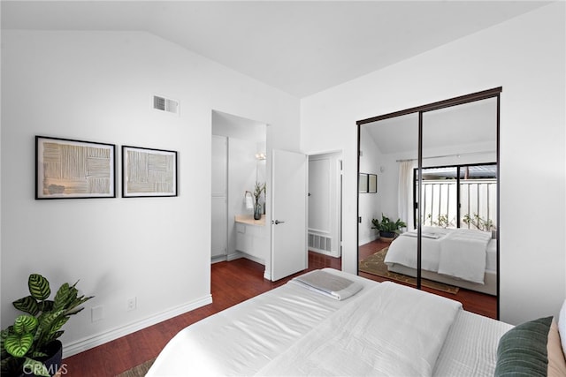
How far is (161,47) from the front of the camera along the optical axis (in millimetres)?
2449

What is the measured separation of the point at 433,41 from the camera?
2.47m

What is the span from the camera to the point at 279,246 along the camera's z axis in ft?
11.8

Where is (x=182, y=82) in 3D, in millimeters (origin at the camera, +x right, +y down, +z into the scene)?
(-1096, -1159, 2615)

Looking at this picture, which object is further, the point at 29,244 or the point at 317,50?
the point at 317,50

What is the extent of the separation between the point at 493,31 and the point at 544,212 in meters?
1.69

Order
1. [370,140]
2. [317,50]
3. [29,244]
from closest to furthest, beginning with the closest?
[29,244] < [317,50] < [370,140]

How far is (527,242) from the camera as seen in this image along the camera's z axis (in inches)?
81.4

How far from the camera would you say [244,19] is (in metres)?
2.14

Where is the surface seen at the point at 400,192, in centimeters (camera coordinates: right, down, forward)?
(146, 5, 298)

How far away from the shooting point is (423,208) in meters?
2.79

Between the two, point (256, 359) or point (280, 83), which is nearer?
point (256, 359)

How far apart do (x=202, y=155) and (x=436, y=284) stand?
3020 mm

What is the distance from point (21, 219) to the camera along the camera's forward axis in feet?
5.78

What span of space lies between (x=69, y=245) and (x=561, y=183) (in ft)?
13.1

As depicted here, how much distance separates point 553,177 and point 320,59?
7.95 feet

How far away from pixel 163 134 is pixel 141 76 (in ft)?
1.86

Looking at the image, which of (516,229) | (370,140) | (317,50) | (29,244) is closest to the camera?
(29,244)

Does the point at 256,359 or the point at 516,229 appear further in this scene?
the point at 516,229

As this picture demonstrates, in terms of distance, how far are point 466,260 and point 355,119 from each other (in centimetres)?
210

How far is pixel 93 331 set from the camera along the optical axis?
2.08m

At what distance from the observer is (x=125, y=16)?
6.55 feet

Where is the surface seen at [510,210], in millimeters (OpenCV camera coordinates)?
(2041, 198, 2146)
